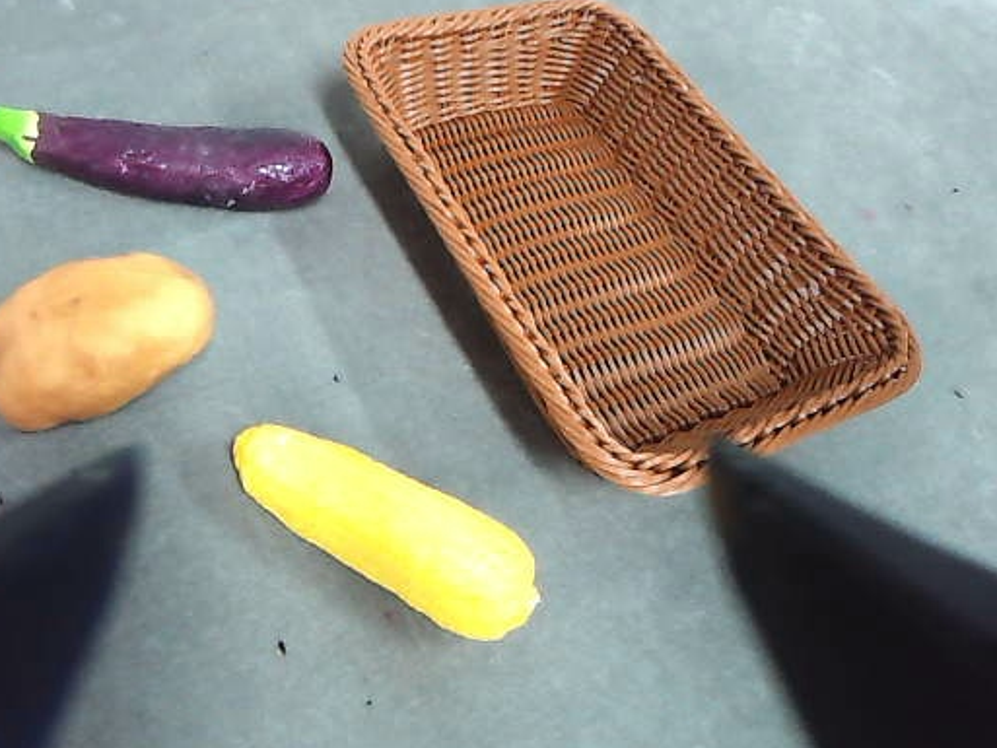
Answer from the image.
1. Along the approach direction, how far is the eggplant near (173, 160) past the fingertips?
32.1 centimetres
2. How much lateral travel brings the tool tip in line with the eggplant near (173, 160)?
12.5 centimetres left
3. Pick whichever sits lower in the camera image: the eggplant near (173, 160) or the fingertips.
the fingertips
